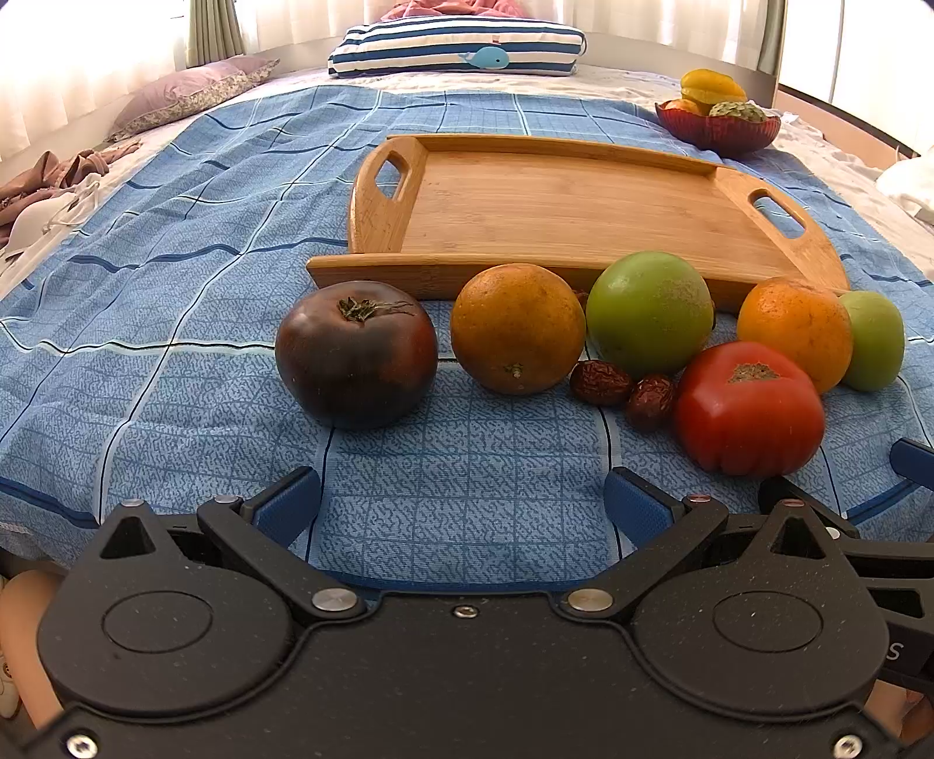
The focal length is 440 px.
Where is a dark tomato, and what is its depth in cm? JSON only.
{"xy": [356, 353], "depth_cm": 14.5}
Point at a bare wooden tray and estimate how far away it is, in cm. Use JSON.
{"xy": [561, 204], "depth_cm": 30.3}
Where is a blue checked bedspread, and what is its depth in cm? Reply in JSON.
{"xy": [176, 362], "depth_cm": 18.3}
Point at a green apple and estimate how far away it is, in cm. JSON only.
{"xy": [648, 312], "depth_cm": 16.3}
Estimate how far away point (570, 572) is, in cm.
12.3
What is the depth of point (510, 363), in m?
0.159
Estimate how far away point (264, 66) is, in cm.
123.9
